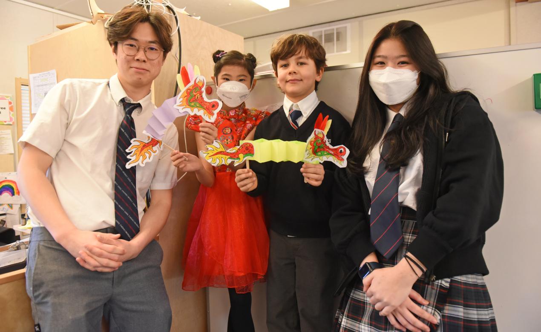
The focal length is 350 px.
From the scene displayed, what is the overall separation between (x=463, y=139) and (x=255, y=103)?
1.12 m

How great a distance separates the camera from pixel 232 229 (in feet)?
5.39

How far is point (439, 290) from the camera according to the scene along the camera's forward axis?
108 cm

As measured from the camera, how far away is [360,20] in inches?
203

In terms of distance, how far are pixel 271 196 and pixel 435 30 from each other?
423 centimetres

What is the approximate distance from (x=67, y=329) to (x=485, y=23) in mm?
5201

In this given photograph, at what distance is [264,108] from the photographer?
1.91m

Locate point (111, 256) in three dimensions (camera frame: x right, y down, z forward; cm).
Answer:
(-54, 31, 121)

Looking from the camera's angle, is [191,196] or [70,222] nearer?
[70,222]

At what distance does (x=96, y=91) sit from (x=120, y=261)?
655 mm

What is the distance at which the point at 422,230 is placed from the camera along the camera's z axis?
3.53ft

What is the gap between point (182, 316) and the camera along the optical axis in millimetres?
1985

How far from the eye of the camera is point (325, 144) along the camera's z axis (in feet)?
4.31

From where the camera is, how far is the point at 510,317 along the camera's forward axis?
1.44m

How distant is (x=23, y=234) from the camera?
2680mm

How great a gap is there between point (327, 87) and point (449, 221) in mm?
911

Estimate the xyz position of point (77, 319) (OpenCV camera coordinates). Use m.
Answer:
(-0.63, 0.51, 1.16)

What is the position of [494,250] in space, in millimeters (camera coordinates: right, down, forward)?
(925, 350, 1456)

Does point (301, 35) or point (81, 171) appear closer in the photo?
point (81, 171)

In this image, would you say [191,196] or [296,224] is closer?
[296,224]

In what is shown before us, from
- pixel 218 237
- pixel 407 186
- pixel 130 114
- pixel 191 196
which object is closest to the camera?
pixel 407 186

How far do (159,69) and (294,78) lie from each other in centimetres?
56

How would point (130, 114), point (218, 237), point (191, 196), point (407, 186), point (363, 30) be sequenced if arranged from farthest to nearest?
point (363, 30), point (191, 196), point (218, 237), point (130, 114), point (407, 186)
